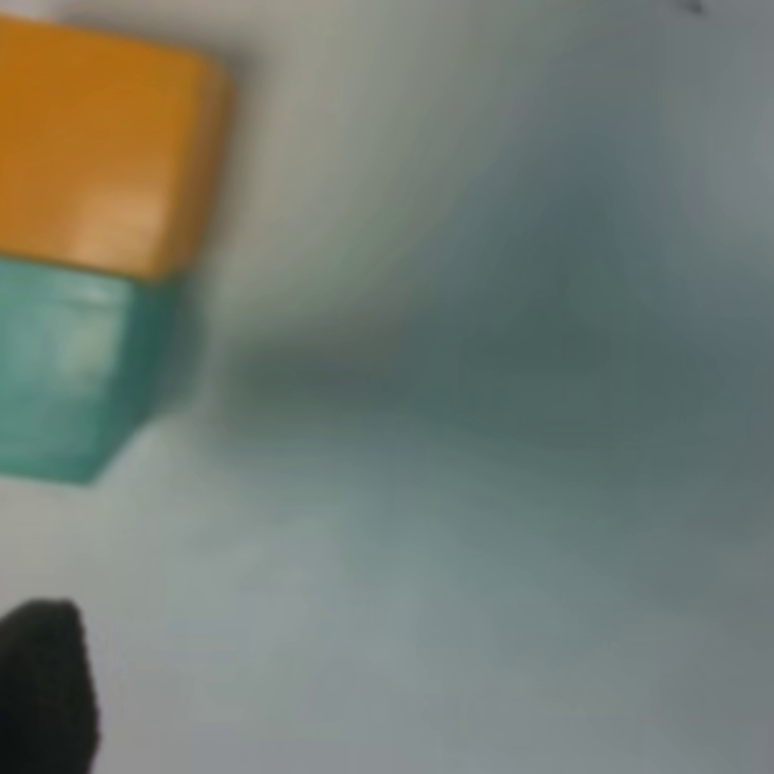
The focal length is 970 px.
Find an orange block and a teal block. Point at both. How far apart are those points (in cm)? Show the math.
Orange block: pixel (79, 149), depth ≈ 16.9 cm
Teal block: pixel (44, 353), depth ≈ 17.5 cm
Gap across the image ≈ 3.6 cm
Depth gap = 17.5 − 16.9 = 0.6 cm
Total distance = √(gap across the image² + depth gap²) = √(3.6² + 0.6²) = 3.6 cm
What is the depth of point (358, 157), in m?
0.19
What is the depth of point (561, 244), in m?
0.19
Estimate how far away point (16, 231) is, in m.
0.17
